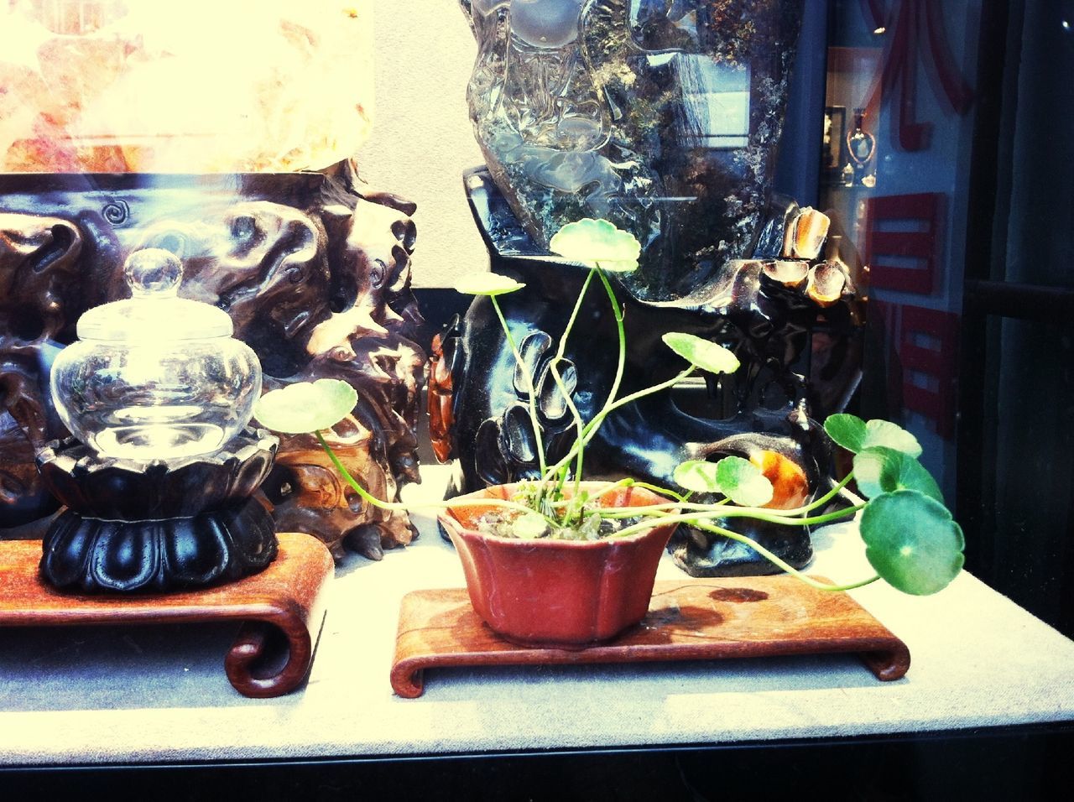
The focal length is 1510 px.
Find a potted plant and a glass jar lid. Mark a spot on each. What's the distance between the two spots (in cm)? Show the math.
Potted plant: at (626, 525), depth ≈ 86.3 cm
Glass jar lid: at (153, 306), depth ≈ 87.3 cm
Difference in the image plane ≈ 30.1 cm
Depth difference = 87.3 - 86.3 = 1.0 cm
Distance = √(difference in the image plane² + depth difference²) = √(30.1² + 1.0²) = 30.1 cm
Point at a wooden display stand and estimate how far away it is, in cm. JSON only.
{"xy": [662, 632], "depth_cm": 83.9}
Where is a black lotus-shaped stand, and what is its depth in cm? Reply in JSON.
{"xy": [157, 518], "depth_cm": 84.7}
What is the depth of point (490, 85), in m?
1.053
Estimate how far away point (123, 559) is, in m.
0.833
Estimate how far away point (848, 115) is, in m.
1.049
